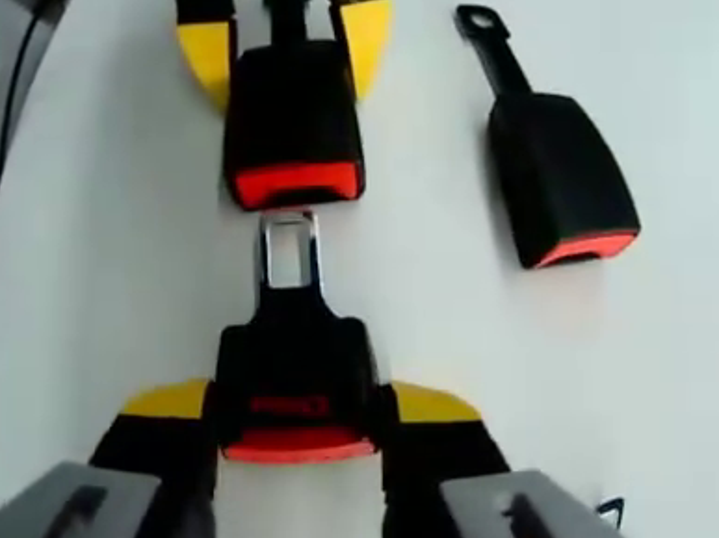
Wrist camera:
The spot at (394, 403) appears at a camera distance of ten centimetres.
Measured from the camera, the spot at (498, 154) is fifteen centimetres away.
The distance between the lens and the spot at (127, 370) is thirteen centimetres.
